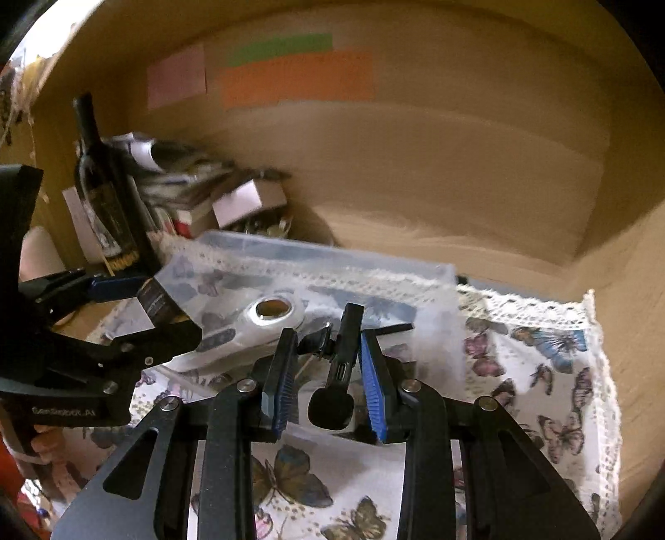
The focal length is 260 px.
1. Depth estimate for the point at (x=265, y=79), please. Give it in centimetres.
24.6
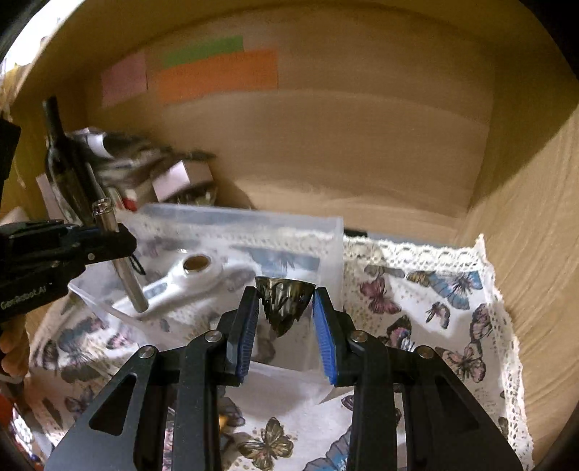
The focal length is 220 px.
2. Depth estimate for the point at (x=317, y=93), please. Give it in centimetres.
24.5
